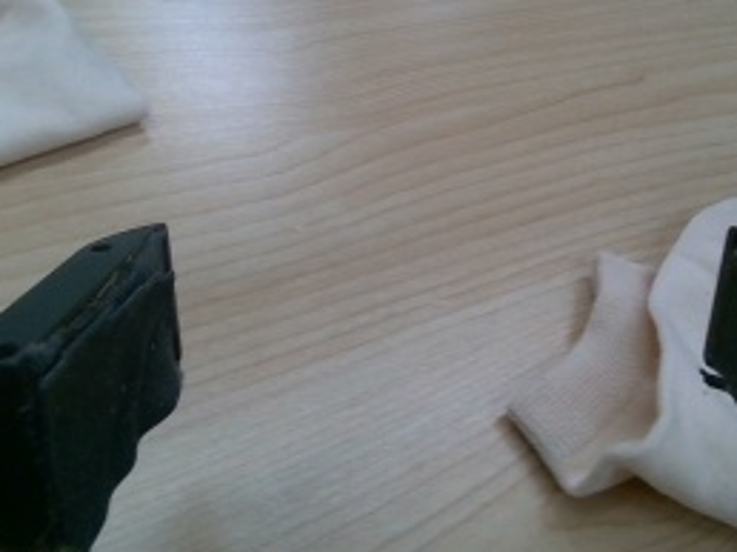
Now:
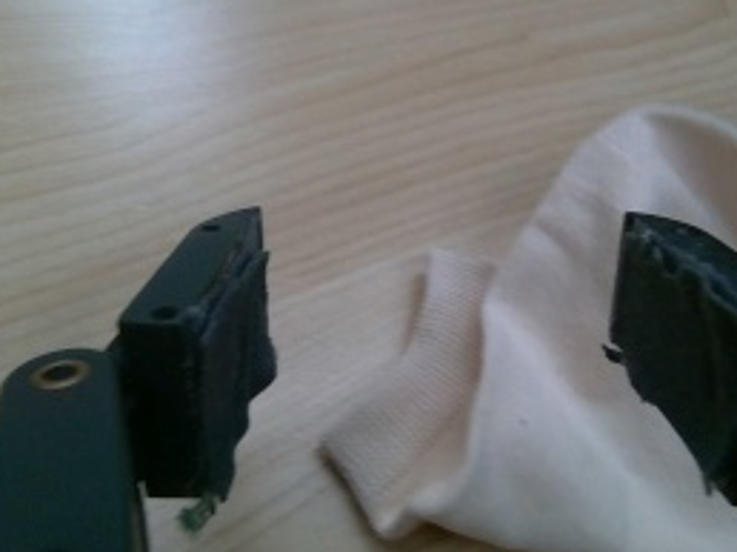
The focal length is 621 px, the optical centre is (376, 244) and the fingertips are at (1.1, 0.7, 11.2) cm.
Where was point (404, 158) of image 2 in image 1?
[537, 191]
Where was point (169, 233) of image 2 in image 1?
[330, 252]
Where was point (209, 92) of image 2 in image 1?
[352, 124]
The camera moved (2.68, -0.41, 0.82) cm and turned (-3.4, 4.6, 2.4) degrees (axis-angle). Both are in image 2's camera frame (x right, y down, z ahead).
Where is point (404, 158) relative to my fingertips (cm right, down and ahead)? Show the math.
Same point in image 1: (537, 191)
Lens distortion: small
Without the rotation = (537, 191) rotated by (3.4, -4.6, -2.4) degrees = (483, 149)
Disparity in x = 483 − 404 = 79 px
Pixels from centre = 483 − 376 = 107 px
Depth = (focal length × move right − pixels from centre × move ahead) ÷ disparity = (621 × 2.68 − 107 × 0.82) ÷ 79 = (1664.28 − 87.74) ÷ 79 = 1576.54 ÷ 79 = 20.0 cm
Right of the camera = (x − centre x) × depth ÷ focal length = (404 − 376) × 20.0 ÷ 621 = 0.9 cm
Down from the camera = (y − centre y) × depth ÷ focal length = (158 − 244) × 20.0 ÷ 621 = -2.8 cm
From the fingertips = (right, down, depth) − fingertips = (0.9, -2.8, 20.0) − (1.1, 0.7, 11.2) = (-0.2, -3.5, 8.8) cm
Would closing now pinch that exact spot? no
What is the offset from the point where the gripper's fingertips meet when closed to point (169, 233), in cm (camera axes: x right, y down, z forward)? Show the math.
Same point in image 1: (330, 252)
Lens distortion: small
Without the rotation = (330, 252) rotated by (3.4, -4.6, -2.4) degrees = (279, 218)
Disparity in x = 279 − 169 = 110 px
Pixels from centre = 279 − 376 = -97 px
Depth = (focal length × move right − pixels from centre × move ahead) ÷ disparity = (621 × 2.68 − (-97) × 0.82) ÷ 110 = (1664.28 − (-79.54)) ÷ 110 = 1743.82 ÷ 110 = 15.9 cm
Right of the camera = (x − centre x) × depth ÷ focal length = (169 − 376) × 15.9 ÷ 621 = -5.3 cm
Down from the camera = (y − centre y) × depth ÷ focal length = (233 − 244) × 15.9 ÷ 621 = -0.3 cm
From the fingertips = (right, down, depth) − fingertips = (-5.3, -0.3, 15.9) − (1.1, 0.7, 11.2) = (-6.4, -1.0, 4.7) cm
Would closing now pinch that exact spot? no
